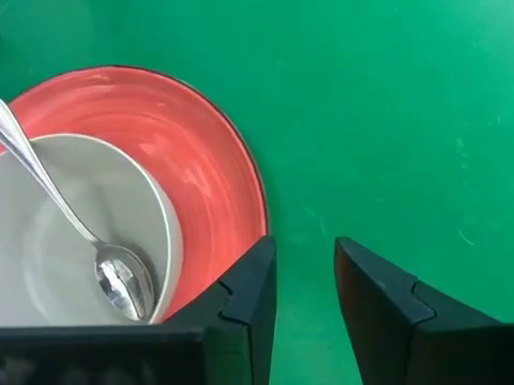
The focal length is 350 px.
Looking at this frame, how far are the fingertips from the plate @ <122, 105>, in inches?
approx. 9.7 inches

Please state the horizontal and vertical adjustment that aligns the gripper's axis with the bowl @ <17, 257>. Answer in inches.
left 8.5 inches, down 3.4 inches

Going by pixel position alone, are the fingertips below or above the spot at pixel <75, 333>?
above

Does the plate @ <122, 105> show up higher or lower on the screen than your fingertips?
higher

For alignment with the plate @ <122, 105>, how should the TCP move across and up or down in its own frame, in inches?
left 5.6 inches, up 0.9 inches

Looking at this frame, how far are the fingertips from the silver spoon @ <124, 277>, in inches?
approx. 8.2 inches

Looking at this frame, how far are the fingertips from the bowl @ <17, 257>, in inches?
approx. 10.6 inches

